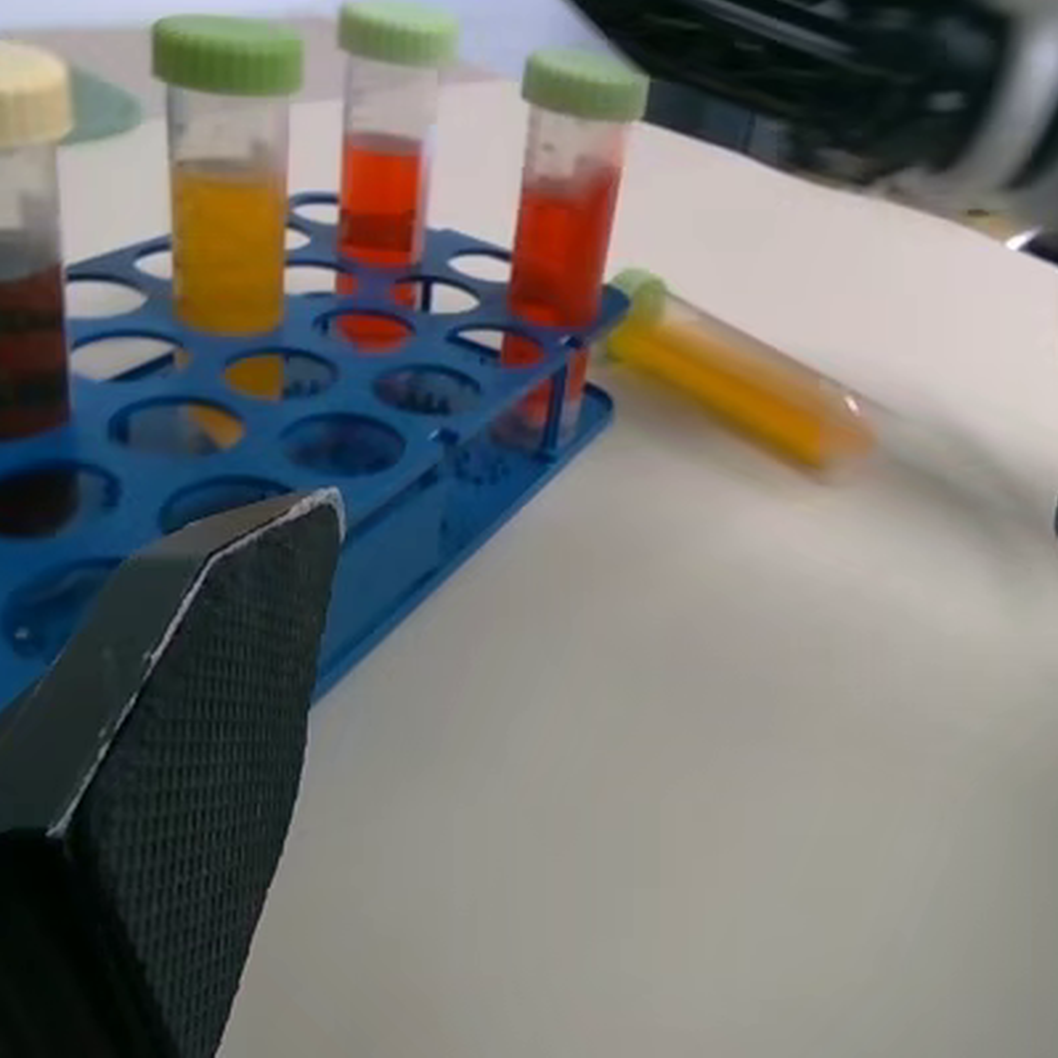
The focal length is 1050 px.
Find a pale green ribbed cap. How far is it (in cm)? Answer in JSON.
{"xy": [409, 35], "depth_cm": 30.1}
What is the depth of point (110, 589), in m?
0.073
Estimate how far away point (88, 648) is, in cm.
6.7
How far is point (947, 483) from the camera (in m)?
0.365
